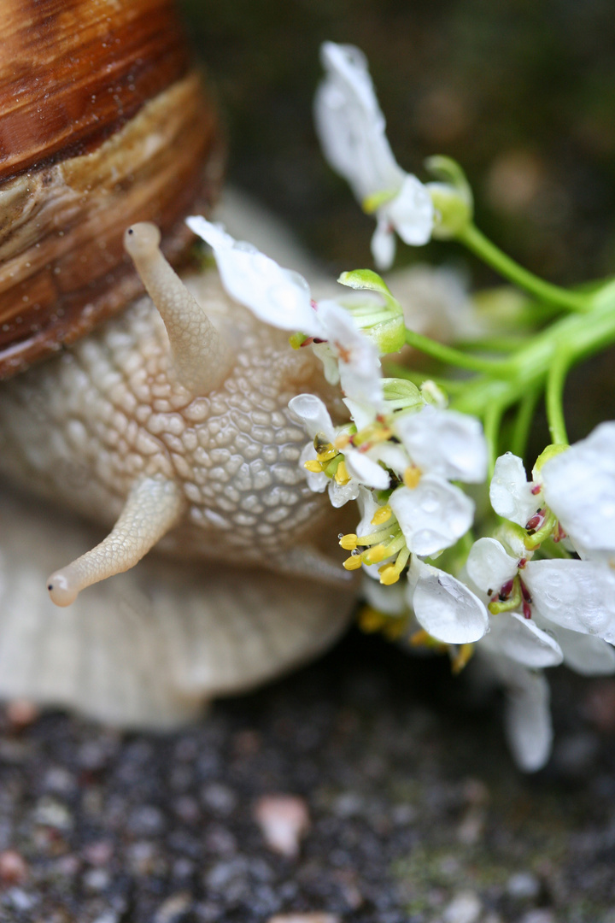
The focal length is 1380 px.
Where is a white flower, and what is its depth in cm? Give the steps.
Pixel: (368, 152)
Opposite edges: (324, 44), (407, 243)
Size in pixels = √((407 − 324)² + (243 − 44)²) = 216 px
True size ≈ 1.3 cm
Depth = focal length × true size / size in pixels = 1380 × 1.3 / 216 = 8.3 cm
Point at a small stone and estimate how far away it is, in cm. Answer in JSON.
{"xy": [282, 822], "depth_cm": 8.9}
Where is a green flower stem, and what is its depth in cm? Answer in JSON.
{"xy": [522, 273], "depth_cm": 8.4}
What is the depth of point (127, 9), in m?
0.080
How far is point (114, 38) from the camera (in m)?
0.080
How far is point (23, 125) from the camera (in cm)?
7.7
